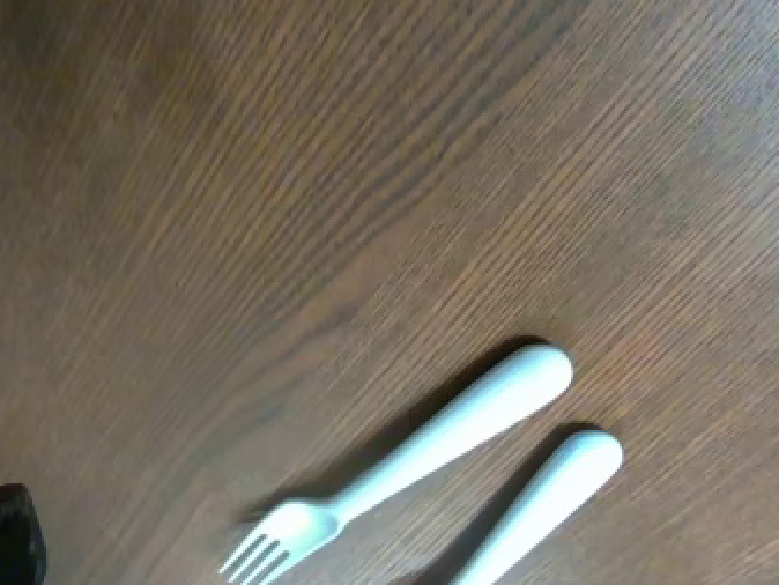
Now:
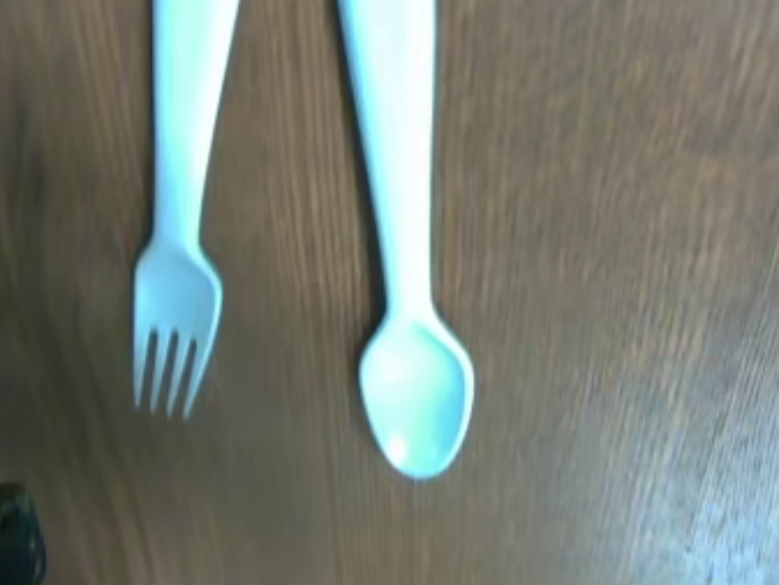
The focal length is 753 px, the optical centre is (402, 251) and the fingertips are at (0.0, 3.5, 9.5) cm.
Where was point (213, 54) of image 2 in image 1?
[457, 447]
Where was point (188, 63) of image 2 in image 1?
[443, 441]
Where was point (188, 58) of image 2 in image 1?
[446, 439]
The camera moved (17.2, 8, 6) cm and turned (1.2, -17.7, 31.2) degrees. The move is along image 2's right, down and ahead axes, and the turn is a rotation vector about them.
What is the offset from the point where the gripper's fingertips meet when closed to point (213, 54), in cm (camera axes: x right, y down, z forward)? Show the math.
Match in image 1: (457, 447)
Lens distortion: small
With the camera's turn undone = (457, 447) rotated by (-1.2, 17.7, -31.2) degrees = (805, 354)
Parallax in x = 805 - 213 = 592 px
Pixels from centre = 805 - 402 = 403 px
Depth = (focal length * move right - pixels from centre * move ahead) / parallax = (753 * 17.2 - 403 * 6) / 592 = (12951.6 - 2418) / 592 = 10533.6 / 592 = 17.8 cm
Right of the camera = (x - centre x) * depth / focal length = (213 - 402) * 17.8 / 753 = -4.5 cm
Down from the camera = (y - centre y) * depth / focal length = (54 - 251) * 17.8 / 753 = -4.7 cm
From the fingertips = (right, down, depth) - fingertips = (-4.5, -4.7, 17.8) - (0.0, 3.5, 9.5) = (-4.5, -8.2, 8.3) cm
Between the fingers? no
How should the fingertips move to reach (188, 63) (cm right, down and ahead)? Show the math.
Match in image 1: (443, 441)
Lens distortion: small
With the camera's turn undone = (443, 441) rotated by (-1.2, 17.7, -31.2) degrees = (787, 355)
Parallax in x = 787 - 188 = 599 px
Pixels from centre = 787 - 402 = 385 px
Depth = (focal length * move right - pixels from centre * move ahead) / parallax = (753 * 17.2 - 385 * 6) / 599 = (12951.6 - 2310) / 599 = 10641.6 / 599 = 17.8 cm
Right of the camera = (x - centre x) * depth / focal length = (188 - 402) * 17.8 / 753 = -5.1 cm
Down from the camera = (y - centre y) * depth / focal length = (63 - 251) * 17.8 / 753 = -4.4 cm
From the fingertips = (right, down, depth) - fingertips = (-5.1, -4.4, 17.8) - (0.0, 3.5, 9.5) = (-5.1, -7.9, 8.3) cm
Between the fingers? no
